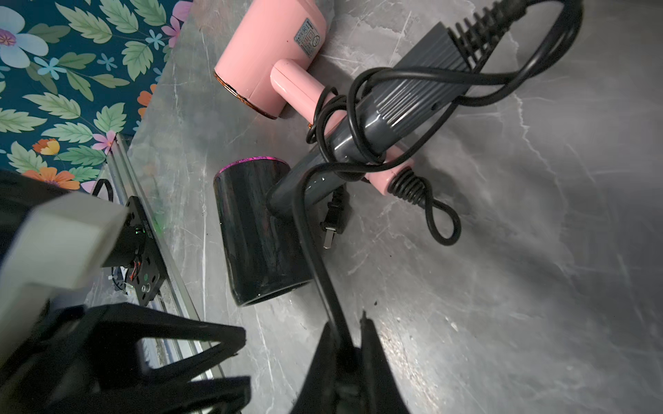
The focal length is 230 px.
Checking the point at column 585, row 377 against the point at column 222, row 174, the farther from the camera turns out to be the point at column 222, row 174.
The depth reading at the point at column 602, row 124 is 146 mm.
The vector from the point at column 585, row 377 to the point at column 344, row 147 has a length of 186 mm.
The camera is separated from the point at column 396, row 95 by 118 mm.
